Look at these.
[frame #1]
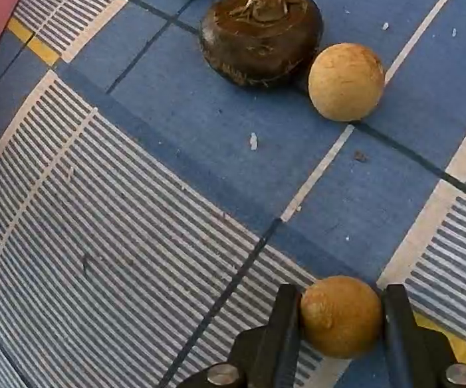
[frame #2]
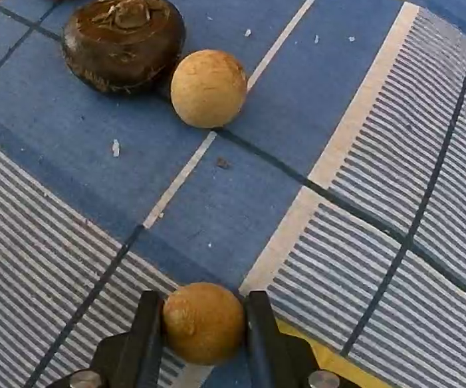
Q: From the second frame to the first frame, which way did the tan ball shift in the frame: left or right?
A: Right
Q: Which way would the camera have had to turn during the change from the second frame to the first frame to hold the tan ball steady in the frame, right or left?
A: Right
